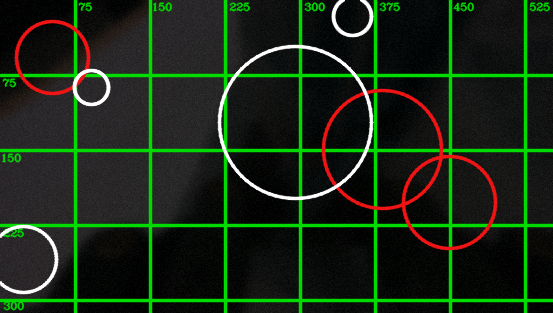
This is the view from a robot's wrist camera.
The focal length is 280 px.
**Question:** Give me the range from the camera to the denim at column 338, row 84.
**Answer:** 2.9in

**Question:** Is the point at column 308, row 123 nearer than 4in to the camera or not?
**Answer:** yes

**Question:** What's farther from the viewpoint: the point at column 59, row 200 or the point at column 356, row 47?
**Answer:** the point at column 59, row 200

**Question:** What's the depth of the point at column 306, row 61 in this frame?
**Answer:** 2.8in

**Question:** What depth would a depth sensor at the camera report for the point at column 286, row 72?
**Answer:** 2.9in

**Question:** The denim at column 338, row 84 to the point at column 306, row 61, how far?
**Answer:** 0.4in

